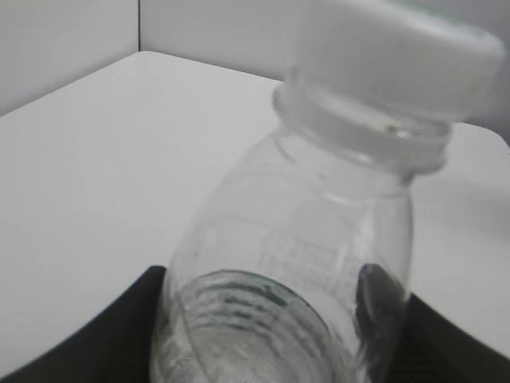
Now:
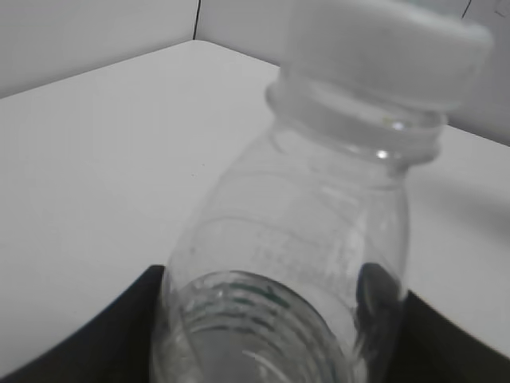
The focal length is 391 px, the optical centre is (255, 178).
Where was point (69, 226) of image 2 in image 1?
[23, 279]
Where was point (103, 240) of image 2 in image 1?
[57, 288]
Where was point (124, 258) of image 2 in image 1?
[77, 303]
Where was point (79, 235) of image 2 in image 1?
[32, 287]
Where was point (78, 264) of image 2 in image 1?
[33, 316]
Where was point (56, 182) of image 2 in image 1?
[7, 236]
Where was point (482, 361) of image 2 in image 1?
on the gripper
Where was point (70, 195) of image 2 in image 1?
[21, 248]
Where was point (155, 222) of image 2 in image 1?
[106, 261]
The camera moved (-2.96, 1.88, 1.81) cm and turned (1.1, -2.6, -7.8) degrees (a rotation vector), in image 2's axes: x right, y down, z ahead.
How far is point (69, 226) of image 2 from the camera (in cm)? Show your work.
Same point in image 1: (23, 279)
Lens distortion: small
With the camera's turn undone = (23, 279) rotated by (-1.1, 2.6, 7.8) degrees = (34, 254)
Shift in x = 34 - 69 = -35 px
Pixels from centre = 34 - 255 = -221 px
Depth = (focal length * move right - pixels from centre * move ahead) / shift = (391 * (-2.96) - (-221) * 1.81) / (-35) = (-1157.36 - (-400.01)) / (-35) = -757.35 / (-35) = 21.6 cm
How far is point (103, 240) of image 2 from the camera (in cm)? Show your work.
Same point in image 1: (57, 288)
Lens distortion: small
With the camera's turn undone = (57, 288) rotated by (-1.1, 2.6, 7.8) degrees = (65, 267)
Shift in x = 65 - 103 = -38 px
Pixels from centre = 65 - 255 = -190 px
Depth = (focal length * move right - pixels from centre * move ahead) / shift = (391 * (-2.96) - (-190) * 1.81) / (-38) = (-1157.36 - (-343.9)) / (-38) = -813.46 / (-38) = 21.4 cm
